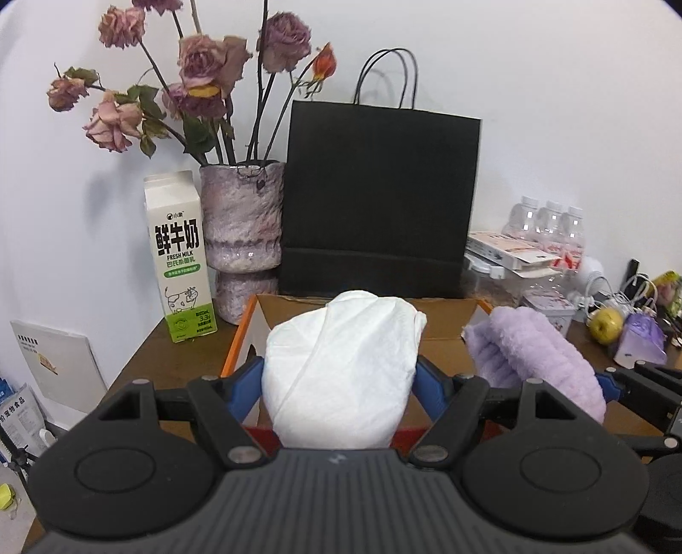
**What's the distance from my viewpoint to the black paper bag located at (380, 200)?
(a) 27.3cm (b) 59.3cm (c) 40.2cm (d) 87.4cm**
(c) 40.2cm

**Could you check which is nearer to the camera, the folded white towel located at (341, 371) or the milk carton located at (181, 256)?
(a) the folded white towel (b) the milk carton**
(a) the folded white towel

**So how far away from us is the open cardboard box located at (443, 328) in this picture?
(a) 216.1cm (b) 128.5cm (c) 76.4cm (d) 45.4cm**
(d) 45.4cm

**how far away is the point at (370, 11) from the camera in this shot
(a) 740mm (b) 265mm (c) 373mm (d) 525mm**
(c) 373mm

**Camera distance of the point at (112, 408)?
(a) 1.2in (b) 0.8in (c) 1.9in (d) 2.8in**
(d) 2.8in

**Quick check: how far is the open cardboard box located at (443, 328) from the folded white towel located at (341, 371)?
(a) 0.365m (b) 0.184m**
(a) 0.365m

